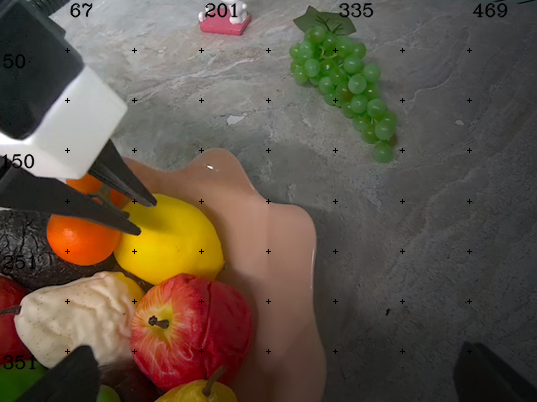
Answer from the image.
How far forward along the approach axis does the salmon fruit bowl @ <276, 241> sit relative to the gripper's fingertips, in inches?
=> 6.0 inches
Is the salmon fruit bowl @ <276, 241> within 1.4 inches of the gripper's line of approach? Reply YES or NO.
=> NO
